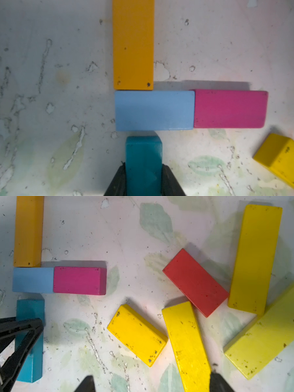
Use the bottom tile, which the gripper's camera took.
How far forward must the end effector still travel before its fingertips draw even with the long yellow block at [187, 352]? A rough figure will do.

About 3 inches.

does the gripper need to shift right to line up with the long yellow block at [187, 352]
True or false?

True.

